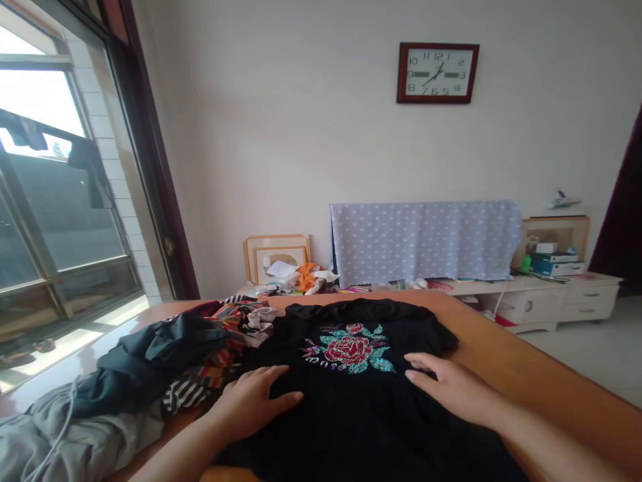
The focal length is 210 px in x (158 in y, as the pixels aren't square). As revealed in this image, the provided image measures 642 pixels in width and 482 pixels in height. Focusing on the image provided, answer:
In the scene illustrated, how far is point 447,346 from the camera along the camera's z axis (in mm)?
508

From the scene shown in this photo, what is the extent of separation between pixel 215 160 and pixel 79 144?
4.551ft

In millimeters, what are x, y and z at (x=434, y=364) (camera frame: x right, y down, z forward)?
(176, 257, 319)

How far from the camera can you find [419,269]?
60.37 inches

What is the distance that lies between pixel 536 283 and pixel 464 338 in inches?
61.48

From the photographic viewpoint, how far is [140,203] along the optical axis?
1245mm

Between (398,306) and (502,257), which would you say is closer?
(398,306)

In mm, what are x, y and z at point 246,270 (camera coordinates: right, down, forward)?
(-585, 310, 1676)

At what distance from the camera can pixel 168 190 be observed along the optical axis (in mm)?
1271

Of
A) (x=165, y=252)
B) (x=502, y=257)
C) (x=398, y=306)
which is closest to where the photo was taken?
(x=398, y=306)

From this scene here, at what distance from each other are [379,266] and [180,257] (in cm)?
134.9

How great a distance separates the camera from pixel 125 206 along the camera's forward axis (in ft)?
4.32

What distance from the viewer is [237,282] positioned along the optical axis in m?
1.71

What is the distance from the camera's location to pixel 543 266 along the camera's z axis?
171.5 centimetres

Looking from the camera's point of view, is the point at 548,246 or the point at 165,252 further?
the point at 548,246

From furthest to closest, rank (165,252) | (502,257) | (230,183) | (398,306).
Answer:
(502,257) > (230,183) > (165,252) > (398,306)

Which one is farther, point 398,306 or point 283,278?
point 283,278

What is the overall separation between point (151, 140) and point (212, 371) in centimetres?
147.1

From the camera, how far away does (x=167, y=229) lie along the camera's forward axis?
4.250 feet

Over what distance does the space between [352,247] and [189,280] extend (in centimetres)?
120.5

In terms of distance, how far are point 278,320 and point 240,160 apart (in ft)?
4.17

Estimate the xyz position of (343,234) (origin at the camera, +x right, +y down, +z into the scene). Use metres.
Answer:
(0.144, -0.051, 1.382)

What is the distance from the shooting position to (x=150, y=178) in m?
1.20
